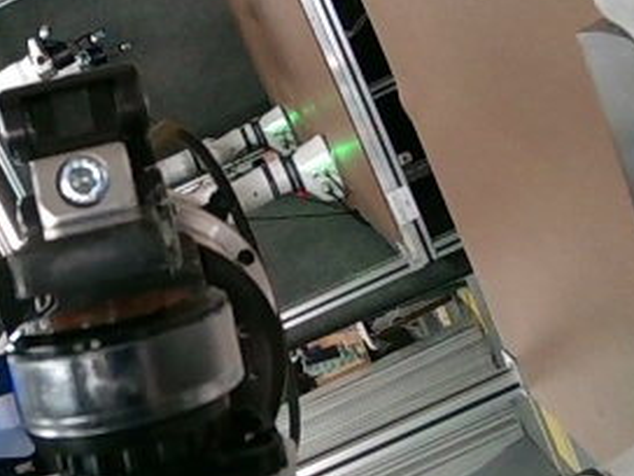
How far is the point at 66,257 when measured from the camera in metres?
0.135

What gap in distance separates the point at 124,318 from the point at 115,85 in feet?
0.125

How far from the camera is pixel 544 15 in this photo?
2.339 feet

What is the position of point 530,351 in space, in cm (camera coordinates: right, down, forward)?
(29.9, 15.9, 131.0)

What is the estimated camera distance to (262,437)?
14.6 centimetres

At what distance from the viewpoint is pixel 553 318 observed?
1.113 meters

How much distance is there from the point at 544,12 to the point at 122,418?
0.644 m

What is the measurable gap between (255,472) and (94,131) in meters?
0.059

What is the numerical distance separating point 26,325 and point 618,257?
2.381ft

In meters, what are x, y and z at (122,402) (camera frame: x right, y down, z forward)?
(-0.029, 0.025, 0.134)

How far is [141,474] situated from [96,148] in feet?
0.168

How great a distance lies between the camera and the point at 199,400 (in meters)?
0.139

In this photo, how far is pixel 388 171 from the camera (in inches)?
83.67

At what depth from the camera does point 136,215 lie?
140 millimetres

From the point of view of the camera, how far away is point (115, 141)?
0.142m

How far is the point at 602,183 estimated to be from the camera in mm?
756

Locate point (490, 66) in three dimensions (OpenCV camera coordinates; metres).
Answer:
(0.169, -0.169, 0.899)
